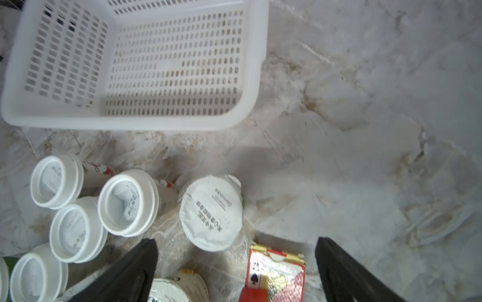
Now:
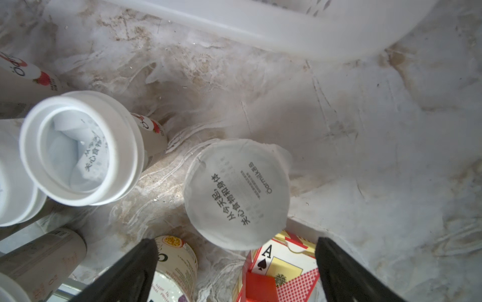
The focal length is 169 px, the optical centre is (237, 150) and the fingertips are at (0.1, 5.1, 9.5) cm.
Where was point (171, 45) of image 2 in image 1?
[176, 134]
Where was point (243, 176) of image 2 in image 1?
[213, 198]
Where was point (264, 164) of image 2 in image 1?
[223, 187]
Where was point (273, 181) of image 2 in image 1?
[230, 197]
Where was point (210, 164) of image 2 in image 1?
[194, 195]
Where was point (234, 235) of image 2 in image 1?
[214, 240]
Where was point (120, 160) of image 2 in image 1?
[145, 202]
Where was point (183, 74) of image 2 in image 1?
[183, 148]
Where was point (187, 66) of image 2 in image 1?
[185, 143]
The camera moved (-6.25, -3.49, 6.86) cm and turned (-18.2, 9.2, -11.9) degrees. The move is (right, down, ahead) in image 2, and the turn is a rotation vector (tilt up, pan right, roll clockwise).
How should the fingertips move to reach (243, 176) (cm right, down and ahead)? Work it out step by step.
In image 1: (213, 198)
Lens distortion: small
Corrected for the turn = (213, 198) rotated by (18.2, -9.2, 11.9) degrees = (182, 135)
Disparity in x = 182 − 243 = -61 px
Pixels from centre = 182 − 237 = -55 px
Depth = (focal length × move right − pixels from centre × move ahead) / disparity = (169 × (-6.25) − (-55) × 6.86) / (-61) = (-1056.25 − (-377.3)) / (-61) = -678.95 / (-61) = 11.1 cm
Right of the camera = (x − centre x) × depth / focal length = (243 − 237) × 11.1 / 169 = 0.4 cm
Down from the camera = (y − centre y) × depth / focal length = (176 − 150) × 11.1 / 169 = 1.7 cm
From the fingertips = (right, down, depth) − fingertips = (0.4, 1.7, 11.1) − (0.1, 5.1, 9.5) = (0.3, -3.4, 1.6) cm
If I closed now, would that point be between the fingertips? no
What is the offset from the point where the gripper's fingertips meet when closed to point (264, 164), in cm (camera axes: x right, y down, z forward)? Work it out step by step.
In image 1: (223, 187)
Lens distortion: small
Corrected for the turn = (223, 187) rotated by (18.2, -9.2, 11.9) degrees = (194, 127)
Disparity in x = 194 − 264 = -70 px
Pixels from centre = 194 − 237 = -43 px
Depth = (focal length × move right − pixels from centre × move ahead) / disparity = (169 × (-6.25) − (-43) × 6.86) / (-70) = (-1056.25 − (-294.98)) / (-70) = -761.27 / (-70) = 10.9 cm
Right of the camera = (x − centre x) × depth / focal length = (264 − 237) × 10.9 / 169 = 1.7 cm
Down from the camera = (y − centre y) × depth / focal length = (164 − 150) × 10.9 / 169 = 0.9 cm
From the fingertips = (right, down, depth) − fingertips = (1.7, 0.9, 10.9) − (0.1, 5.1, 9.5) = (1.6, -4.2, 1.4) cm
If I closed now, would that point be between the fingertips? no
